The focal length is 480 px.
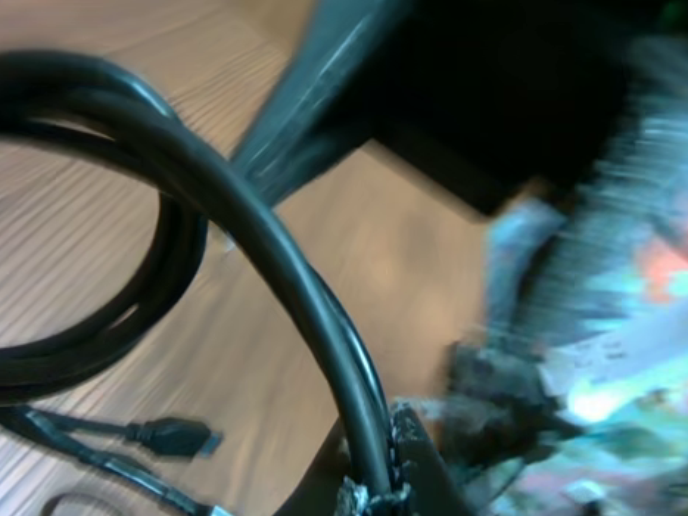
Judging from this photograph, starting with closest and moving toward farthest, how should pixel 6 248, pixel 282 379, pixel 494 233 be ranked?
pixel 6 248, pixel 282 379, pixel 494 233

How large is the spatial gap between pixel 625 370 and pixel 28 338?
0.474 meters

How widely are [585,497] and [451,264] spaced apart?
118.2 cm

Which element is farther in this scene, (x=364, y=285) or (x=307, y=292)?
(x=364, y=285)

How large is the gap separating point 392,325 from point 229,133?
33.3 centimetres

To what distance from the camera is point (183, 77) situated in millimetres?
662

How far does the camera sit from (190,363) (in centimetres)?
43.7

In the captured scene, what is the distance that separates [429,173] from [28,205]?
415mm

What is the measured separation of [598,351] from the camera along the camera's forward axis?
0.404 meters

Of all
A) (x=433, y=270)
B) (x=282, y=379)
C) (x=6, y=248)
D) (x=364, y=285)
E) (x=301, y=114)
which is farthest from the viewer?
(x=433, y=270)

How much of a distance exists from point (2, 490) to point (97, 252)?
0.198 meters

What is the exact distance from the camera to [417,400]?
56.5 centimetres

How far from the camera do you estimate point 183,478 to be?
380mm

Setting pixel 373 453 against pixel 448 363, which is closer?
pixel 373 453

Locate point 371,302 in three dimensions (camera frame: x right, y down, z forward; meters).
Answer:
(0.037, 0.058, 0.617)

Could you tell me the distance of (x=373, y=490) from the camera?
6.8 centimetres

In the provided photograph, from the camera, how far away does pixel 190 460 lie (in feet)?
1.284

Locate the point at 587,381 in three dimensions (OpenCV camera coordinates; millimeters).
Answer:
(214, 109, 404)

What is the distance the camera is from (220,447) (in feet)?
1.342

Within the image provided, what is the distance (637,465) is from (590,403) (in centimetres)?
120.8

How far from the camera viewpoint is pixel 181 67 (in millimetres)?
672

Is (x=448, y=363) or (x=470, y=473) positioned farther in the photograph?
(x=448, y=363)

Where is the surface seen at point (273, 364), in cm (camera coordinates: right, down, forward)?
(-6.9, 10.6, 48.3)
